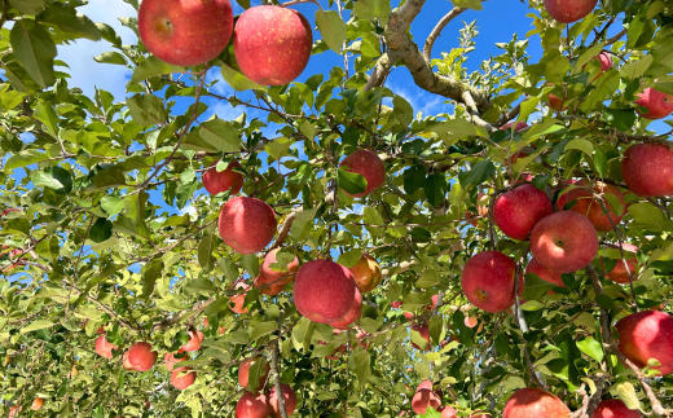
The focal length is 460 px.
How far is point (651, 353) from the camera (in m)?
0.578
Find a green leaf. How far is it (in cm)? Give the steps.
Position in the image: (34, 51)
Opposite edges: (20, 20), (49, 84)
Span in the image = √((49 − 20)² + (84 − 20)²) = 70 px
Actual span ≈ 7.3 cm
Depth = focal length × actual span ÷ span in the image = 460 × 7.3 ÷ 70 = 48.0 cm
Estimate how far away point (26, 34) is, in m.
0.457
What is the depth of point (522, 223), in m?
0.659
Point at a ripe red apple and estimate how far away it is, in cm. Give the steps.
Position in the image: (272, 44)
Opposite edges: (260, 5), (285, 83)
Span in the image = √((285 − 260)² + (83 − 5)²) = 82 px
Actual span ≈ 9.2 cm
Depth = focal length × actual span ÷ span in the image = 460 × 9.2 ÷ 82 = 51.6 cm
